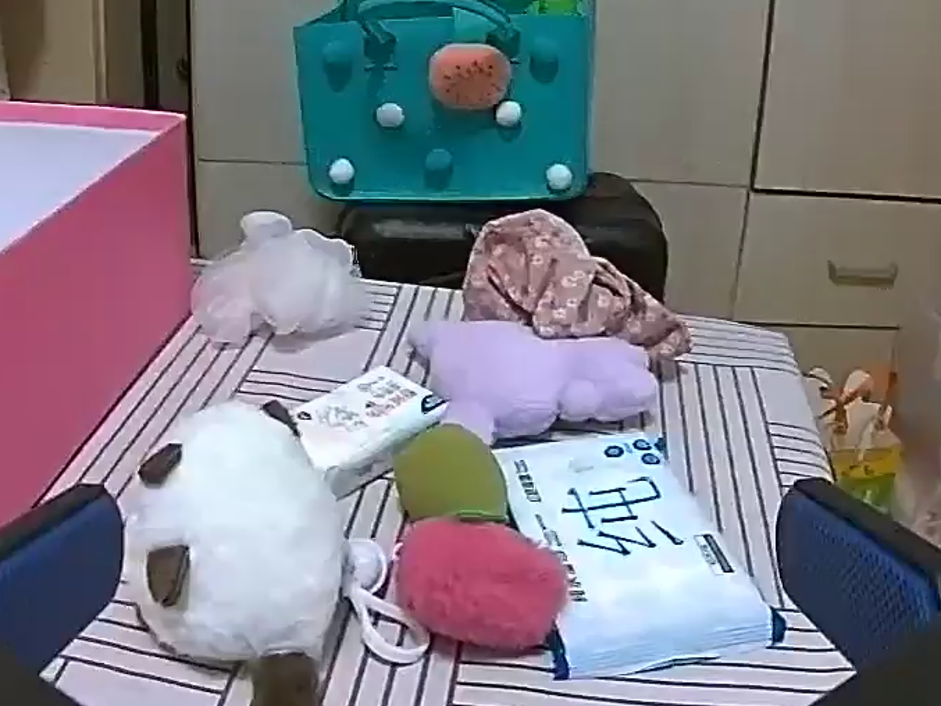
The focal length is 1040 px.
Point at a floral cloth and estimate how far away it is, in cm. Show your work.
Pixel: (573, 293)
Endpoints: (471, 256), (669, 310)
Size in the image = √((669 − 471)² + (310 − 256)²) = 205 px
True size ≈ 9.8 cm
Depth = focal length × true size ÷ size in the image = 1040 × 9.8 ÷ 205 = 49.7 cm
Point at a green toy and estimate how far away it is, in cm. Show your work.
Pixel: (455, 474)
Endpoints: (392, 473), (502, 473)
Size in the image = 502 − 392 = 110 px
True size ≈ 4.1 cm
Depth = focal length × true size ÷ size in the image = 1040 × 4.1 ÷ 110 = 38.8 cm
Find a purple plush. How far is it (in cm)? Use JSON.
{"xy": [545, 370], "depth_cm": 44.5}
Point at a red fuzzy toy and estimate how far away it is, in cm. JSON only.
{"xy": [476, 585], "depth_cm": 30.3}
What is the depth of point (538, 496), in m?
0.382
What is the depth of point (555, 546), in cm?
35.8
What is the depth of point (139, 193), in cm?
46.2
